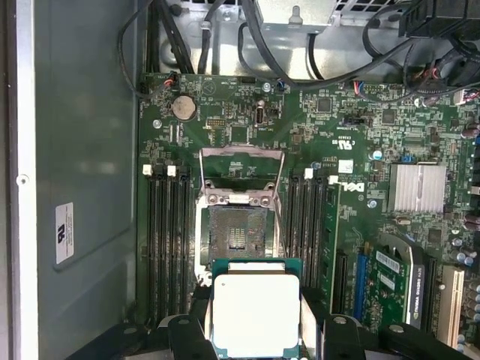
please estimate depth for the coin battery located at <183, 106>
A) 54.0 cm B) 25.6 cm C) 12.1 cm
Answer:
B
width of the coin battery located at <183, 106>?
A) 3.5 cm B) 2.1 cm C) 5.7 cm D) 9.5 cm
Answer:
B
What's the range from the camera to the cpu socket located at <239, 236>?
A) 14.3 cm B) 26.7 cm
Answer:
B
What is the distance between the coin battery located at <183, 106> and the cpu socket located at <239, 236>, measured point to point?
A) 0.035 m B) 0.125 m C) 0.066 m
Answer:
B
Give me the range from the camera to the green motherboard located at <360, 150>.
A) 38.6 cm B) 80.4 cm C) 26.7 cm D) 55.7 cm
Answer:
C
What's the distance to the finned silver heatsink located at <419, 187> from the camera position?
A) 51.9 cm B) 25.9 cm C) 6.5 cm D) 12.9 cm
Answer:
B
